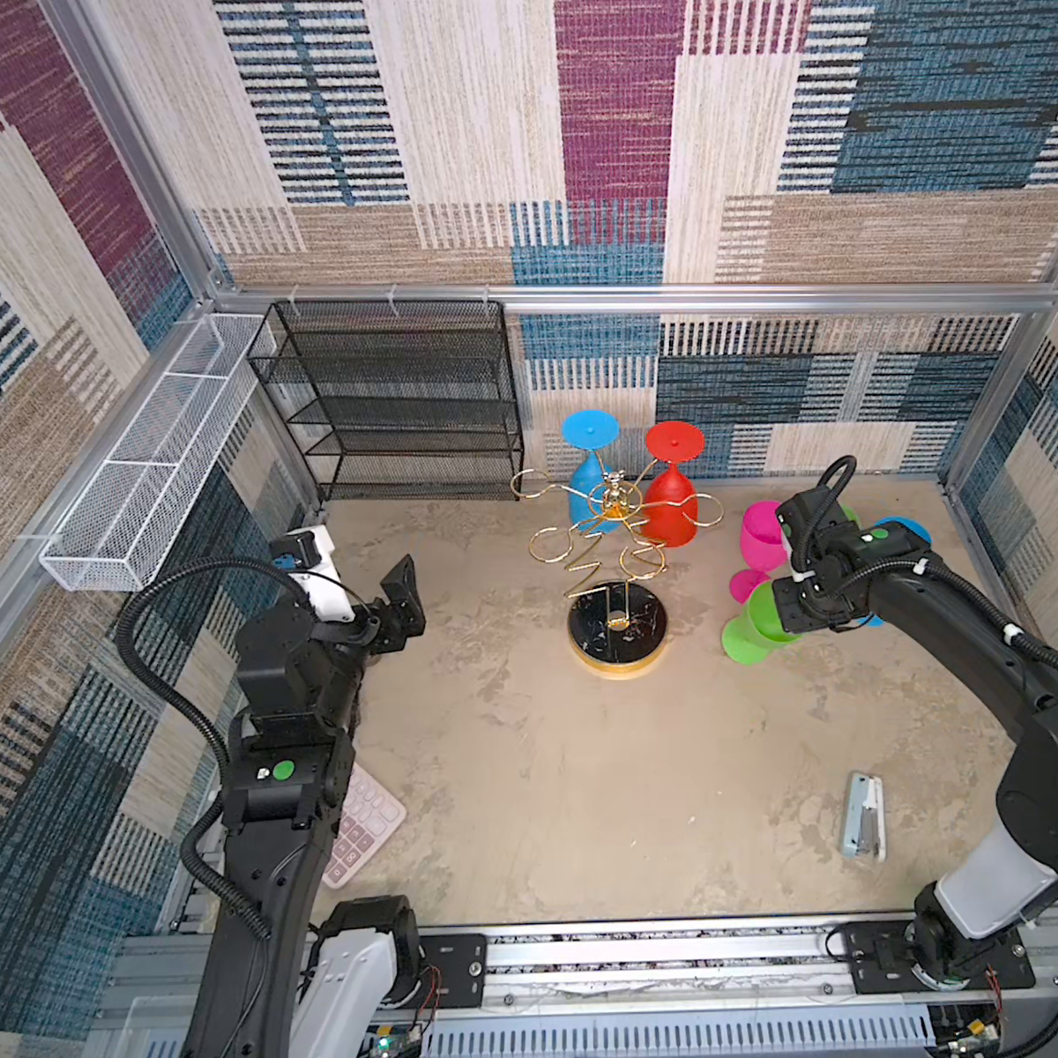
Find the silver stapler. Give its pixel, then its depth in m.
(866, 798), 0.846 m
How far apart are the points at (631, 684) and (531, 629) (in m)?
0.181
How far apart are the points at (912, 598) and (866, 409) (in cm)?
67.4
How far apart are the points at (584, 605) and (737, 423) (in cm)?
42.7
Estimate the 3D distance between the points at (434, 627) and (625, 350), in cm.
52.9
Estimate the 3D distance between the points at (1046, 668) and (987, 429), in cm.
80.0
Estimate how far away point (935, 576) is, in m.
0.576
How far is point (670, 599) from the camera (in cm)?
107.1
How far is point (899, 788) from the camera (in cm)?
87.3
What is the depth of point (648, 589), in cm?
106.0
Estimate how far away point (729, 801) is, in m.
0.874
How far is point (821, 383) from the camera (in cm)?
111.8
